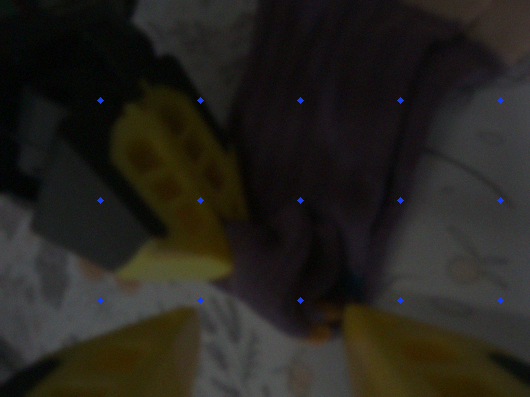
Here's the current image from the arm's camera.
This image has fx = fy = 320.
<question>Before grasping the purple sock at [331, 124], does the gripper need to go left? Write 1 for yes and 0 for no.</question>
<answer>0</answer>
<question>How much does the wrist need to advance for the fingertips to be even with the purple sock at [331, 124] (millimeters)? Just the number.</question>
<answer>46</answer>
